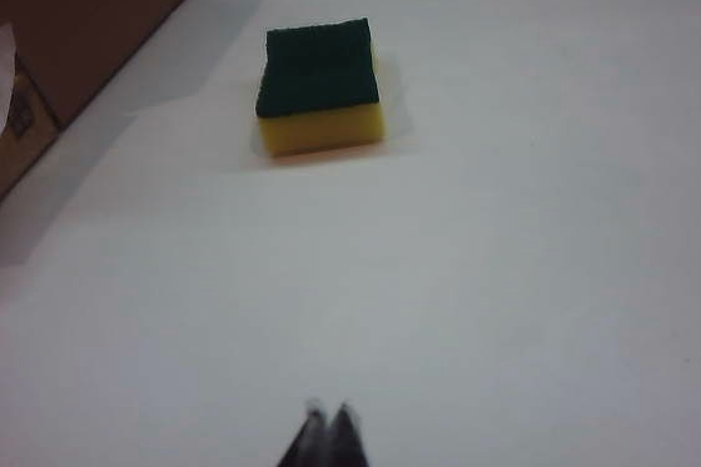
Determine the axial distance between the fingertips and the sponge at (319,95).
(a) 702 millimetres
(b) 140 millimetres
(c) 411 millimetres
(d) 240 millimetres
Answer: d
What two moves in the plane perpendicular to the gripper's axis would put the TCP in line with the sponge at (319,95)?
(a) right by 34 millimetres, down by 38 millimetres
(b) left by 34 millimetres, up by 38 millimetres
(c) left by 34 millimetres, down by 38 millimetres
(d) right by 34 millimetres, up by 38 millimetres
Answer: c
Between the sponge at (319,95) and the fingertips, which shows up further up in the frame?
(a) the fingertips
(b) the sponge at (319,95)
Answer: b
